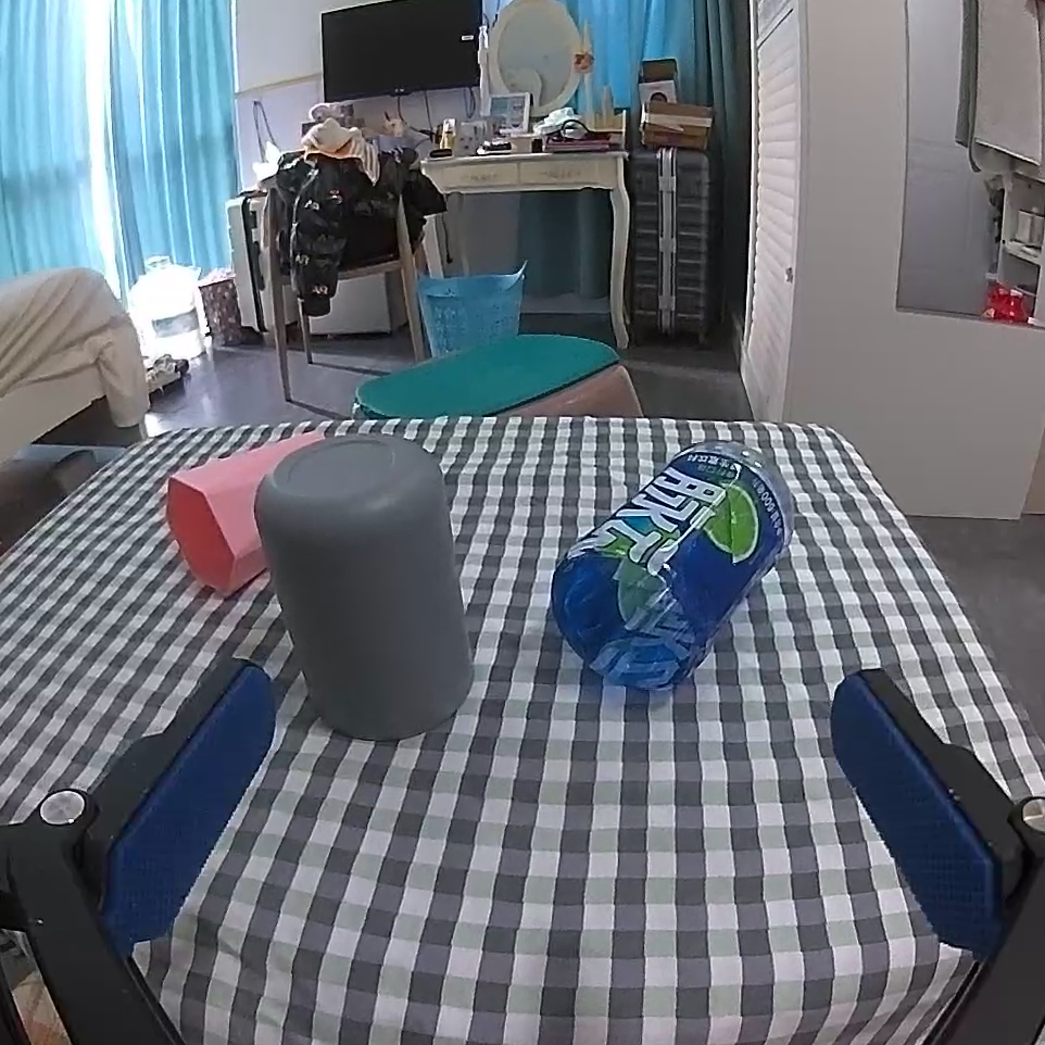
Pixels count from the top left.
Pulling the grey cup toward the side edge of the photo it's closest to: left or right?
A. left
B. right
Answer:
A
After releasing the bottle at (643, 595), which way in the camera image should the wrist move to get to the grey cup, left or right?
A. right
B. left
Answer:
B
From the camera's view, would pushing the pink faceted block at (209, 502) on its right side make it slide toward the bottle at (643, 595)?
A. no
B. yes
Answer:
A
